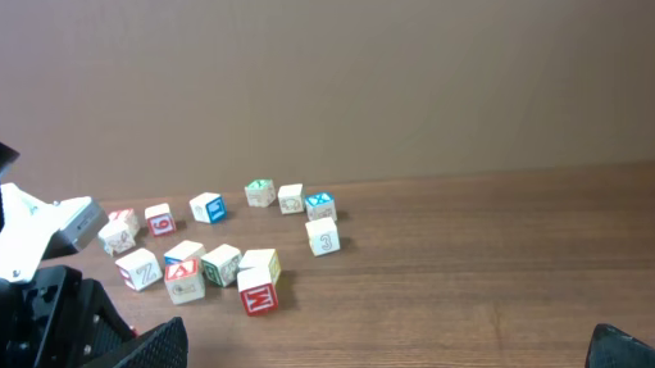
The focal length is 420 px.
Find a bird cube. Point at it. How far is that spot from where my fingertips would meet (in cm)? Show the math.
Where the fingertips would meet: pixel (386, 344), depth ≈ 9.5 cm
Bird cube: pixel (139, 267), depth ≈ 43.3 cm
Forward = object depth - fingertip depth = 43.3 - 9.5 = 33.8 cm
Right of the fingertips ≈ -26.0 cm
Down from the fingertips ≈ 4.5 cm
Distance = √(forward² + right² + down²) = √(33.8² + (-26.0)² + 4.5²) = 42.9 cm
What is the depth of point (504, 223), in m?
0.490
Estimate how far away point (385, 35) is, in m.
0.547
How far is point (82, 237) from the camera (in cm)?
29.8
